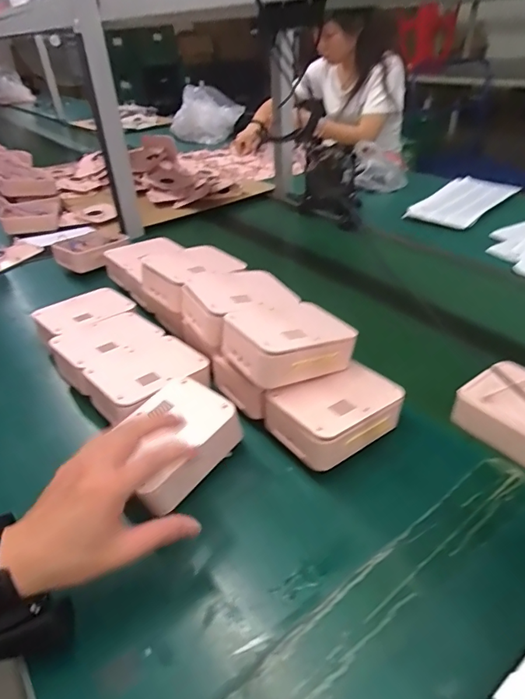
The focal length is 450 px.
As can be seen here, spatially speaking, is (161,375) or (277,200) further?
(277,200)

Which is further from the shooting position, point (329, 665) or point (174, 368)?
point (174, 368)

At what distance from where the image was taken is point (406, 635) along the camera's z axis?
345 millimetres

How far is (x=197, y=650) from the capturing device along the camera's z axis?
13.84 inches

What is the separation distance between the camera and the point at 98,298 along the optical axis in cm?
71.0

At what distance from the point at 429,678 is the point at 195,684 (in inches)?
6.62

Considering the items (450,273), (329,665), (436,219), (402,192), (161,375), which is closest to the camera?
(329,665)

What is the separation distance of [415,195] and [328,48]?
0.637 meters

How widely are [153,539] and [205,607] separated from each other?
0.077 m

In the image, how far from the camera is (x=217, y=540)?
16.58 inches

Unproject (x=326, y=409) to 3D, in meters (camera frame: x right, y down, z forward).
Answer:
(0.065, 0.062, 0.463)

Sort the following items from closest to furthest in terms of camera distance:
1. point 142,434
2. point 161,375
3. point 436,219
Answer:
1. point 142,434
2. point 161,375
3. point 436,219

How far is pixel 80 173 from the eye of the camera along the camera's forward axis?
136.7cm

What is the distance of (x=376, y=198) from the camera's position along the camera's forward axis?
121.0cm

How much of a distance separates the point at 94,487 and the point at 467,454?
0.369 meters

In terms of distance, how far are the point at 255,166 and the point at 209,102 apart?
50.5 cm

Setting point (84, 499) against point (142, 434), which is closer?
point (84, 499)

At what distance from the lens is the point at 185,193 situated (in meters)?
1.179

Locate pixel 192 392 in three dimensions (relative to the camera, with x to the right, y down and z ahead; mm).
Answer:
(-77, 47, 501)

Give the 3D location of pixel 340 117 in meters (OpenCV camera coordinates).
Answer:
(0.268, -0.801, 1.558)

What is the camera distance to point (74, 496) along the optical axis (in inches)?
13.43

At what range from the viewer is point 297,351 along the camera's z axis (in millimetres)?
460

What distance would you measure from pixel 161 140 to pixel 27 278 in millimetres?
675
